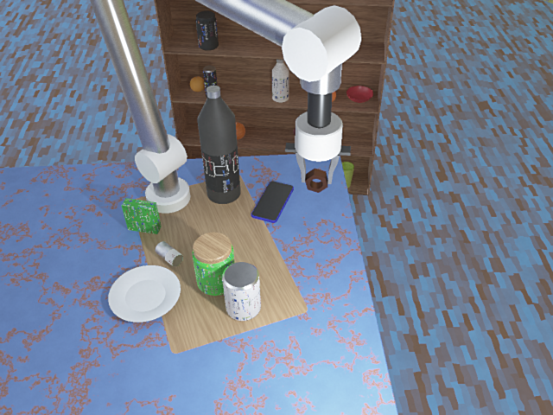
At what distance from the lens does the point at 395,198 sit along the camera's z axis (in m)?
2.592

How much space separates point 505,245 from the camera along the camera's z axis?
237.4 cm

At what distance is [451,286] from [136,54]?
5.064 feet

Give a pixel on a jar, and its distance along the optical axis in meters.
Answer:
[212,261], 1.162 meters

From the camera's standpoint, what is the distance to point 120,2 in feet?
3.760

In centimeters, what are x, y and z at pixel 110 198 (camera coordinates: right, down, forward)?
(-43.1, -2.4, 147.5)

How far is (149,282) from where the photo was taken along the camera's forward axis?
1.265 metres

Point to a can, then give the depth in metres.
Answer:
[242, 290], 1.118 metres

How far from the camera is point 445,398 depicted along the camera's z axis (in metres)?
1.881

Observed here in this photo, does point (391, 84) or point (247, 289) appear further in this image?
point (391, 84)

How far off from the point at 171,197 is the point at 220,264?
32.2 centimetres

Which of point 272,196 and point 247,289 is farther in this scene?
point 272,196

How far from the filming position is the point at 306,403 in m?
1.056

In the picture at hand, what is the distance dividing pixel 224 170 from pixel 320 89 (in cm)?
53.3

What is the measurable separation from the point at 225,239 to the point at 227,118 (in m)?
0.288

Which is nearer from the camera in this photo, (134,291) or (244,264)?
(244,264)

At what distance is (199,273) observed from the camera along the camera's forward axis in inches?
47.27

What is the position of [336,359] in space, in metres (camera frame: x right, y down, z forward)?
(0.118, 0.299, 1.123)

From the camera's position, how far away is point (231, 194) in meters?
1.438
